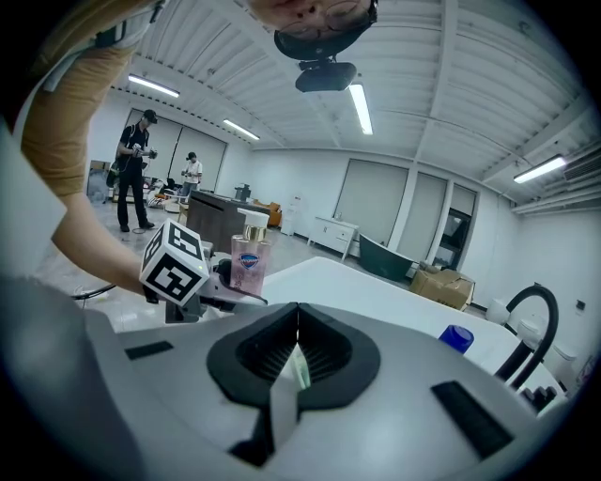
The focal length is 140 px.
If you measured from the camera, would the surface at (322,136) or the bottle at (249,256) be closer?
the bottle at (249,256)
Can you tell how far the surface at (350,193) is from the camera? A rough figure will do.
around 3.4 meters
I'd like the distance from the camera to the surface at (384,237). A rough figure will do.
around 3.0 meters
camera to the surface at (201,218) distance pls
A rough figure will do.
around 1.1 meters
